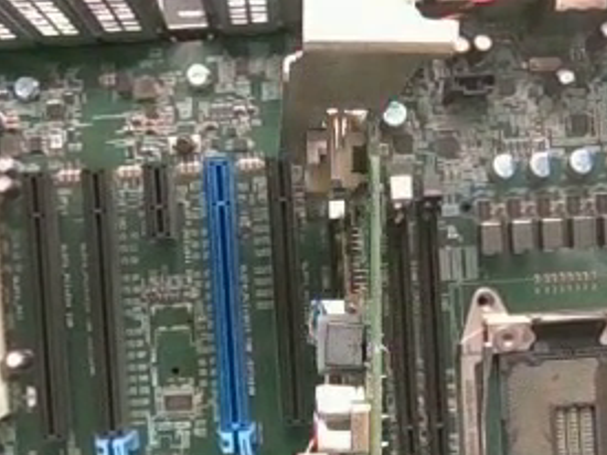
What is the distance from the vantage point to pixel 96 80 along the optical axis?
0.299 metres

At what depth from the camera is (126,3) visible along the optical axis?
0.850 ft

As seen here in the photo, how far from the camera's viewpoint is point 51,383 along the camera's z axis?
0.284m

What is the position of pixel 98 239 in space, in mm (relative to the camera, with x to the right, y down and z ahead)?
(-68, 4, 287)

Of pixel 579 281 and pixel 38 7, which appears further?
pixel 579 281

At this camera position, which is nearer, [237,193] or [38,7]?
[38,7]

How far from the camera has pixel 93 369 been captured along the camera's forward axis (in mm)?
292

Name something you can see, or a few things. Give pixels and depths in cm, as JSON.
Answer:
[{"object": "empty CPU socket", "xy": [579, 427], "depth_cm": 29.6}, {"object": "motherboard", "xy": [160, 361], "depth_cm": 29.4}]

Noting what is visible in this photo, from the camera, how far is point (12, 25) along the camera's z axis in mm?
272

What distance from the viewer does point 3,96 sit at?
0.977 ft

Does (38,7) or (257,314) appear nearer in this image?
(38,7)

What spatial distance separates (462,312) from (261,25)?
0.118 meters

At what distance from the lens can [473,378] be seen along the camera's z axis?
11.65 inches

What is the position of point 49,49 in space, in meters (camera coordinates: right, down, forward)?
(-0.087, -0.060, 0.299)

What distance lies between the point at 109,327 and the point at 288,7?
118 millimetres

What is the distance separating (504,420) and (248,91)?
0.142 m

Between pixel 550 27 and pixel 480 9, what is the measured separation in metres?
0.028

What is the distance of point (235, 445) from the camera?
27.9 centimetres
